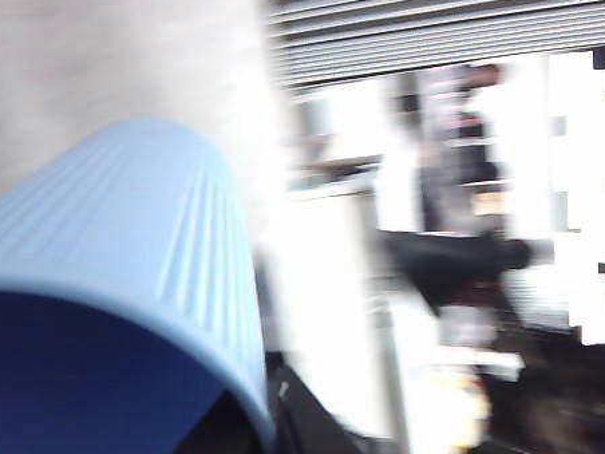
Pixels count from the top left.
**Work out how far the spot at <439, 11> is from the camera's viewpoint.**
Roughly 61.2 inches.

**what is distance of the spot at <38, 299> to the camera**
Depth: 5.7 inches.

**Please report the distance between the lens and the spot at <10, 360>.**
Depth: 5.1 inches.

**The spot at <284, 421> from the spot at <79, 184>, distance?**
My estimate is 2.2 inches.

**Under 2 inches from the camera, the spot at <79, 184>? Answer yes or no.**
no

